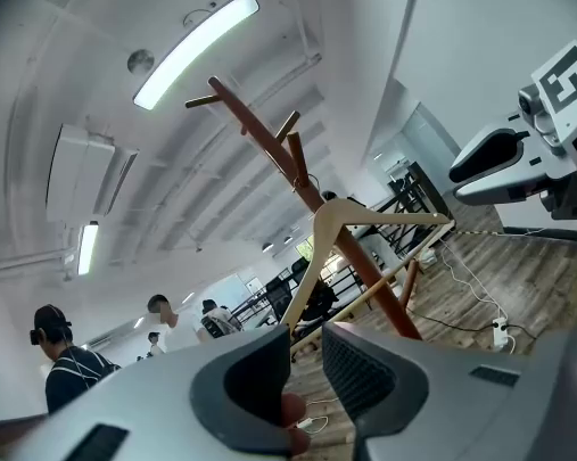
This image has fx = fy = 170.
- How far away from the viewer does the spot at pixel [413, 167] sit? Tell me briefly.
- About 2.42 metres.
- Tell me: the spot at pixel [231, 98] or the spot at pixel [312, 84], which is nearer the camera? Answer in a sentence.
- Pretty sure it's the spot at pixel [231, 98].
- Say whether the spot at pixel [264, 220] is located less than 4 metres from the camera that shot this.
- No.
- I'd like the distance from the camera to the spot at pixel [235, 179]. Tell me briefly.
- Depth: 3.74 metres.
- Depth estimate for the spot at pixel [279, 293], please. Answer in a sentence.
- That's 2.90 metres.
- In three-dimensional space, how far apart are the spot at pixel [264, 220] and the spot at pixel [315, 103]? Answer in a sentence.
- The distance is about 3.29 metres.
